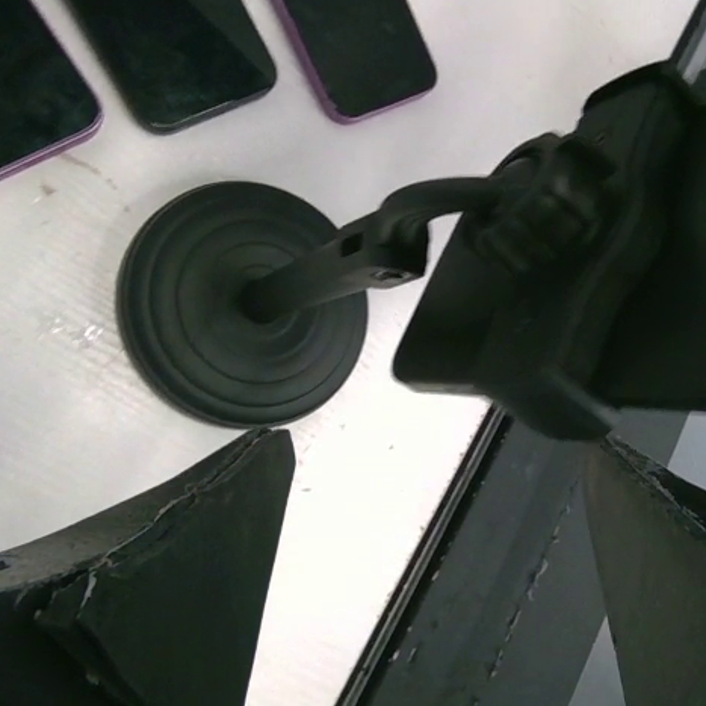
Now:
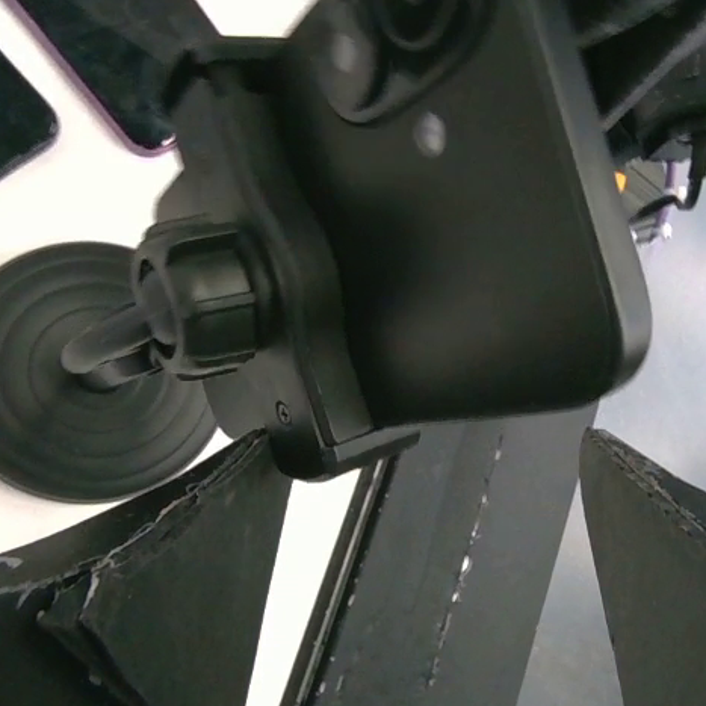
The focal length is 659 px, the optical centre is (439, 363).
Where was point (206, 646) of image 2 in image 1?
on the gripper
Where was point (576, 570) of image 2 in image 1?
hidden
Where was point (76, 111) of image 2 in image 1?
[291, 70]
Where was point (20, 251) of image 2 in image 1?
[221, 182]
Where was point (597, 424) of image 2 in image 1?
[673, 460]
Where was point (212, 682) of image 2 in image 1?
on the gripper
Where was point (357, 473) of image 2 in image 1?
[462, 455]
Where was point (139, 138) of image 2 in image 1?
[340, 105]
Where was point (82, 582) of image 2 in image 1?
on the gripper
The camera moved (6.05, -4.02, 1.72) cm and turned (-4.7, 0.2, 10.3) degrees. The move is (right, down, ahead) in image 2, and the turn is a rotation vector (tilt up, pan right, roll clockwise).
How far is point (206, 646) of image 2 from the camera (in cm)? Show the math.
Match in image 1: it moves with the camera, so can't triangulate
Depth by eye ≈ 9.9 cm
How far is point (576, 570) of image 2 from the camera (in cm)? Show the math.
Match in image 1: hidden, so can't triangulate
Depth by eye ≈ 42.3 cm
